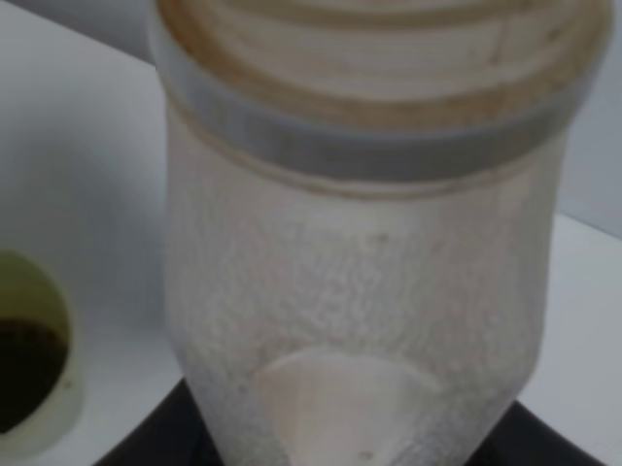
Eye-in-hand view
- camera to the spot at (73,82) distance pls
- 15.8 in.
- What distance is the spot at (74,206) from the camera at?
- 14.2 in.
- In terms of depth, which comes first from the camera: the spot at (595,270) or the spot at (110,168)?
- The spot at (110,168).
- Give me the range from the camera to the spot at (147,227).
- 14.5 in.
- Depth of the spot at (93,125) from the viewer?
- 15.4 in.
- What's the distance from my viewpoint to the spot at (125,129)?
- 15.6 in.
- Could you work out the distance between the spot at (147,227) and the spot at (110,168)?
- 1.9 in.
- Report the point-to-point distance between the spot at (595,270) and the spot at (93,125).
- 14.4 in.
